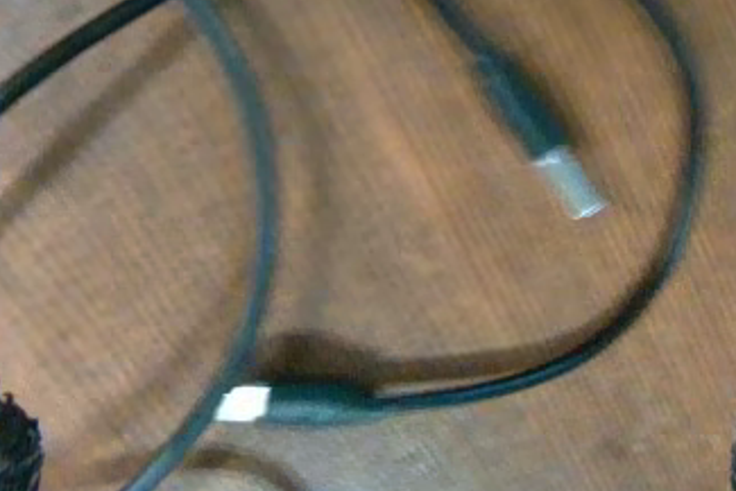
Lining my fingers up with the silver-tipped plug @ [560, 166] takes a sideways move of 3.1 centimetres right.
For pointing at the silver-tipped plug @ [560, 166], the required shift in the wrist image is up.
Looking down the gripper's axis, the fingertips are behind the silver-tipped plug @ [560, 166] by 5.6 centimetres.
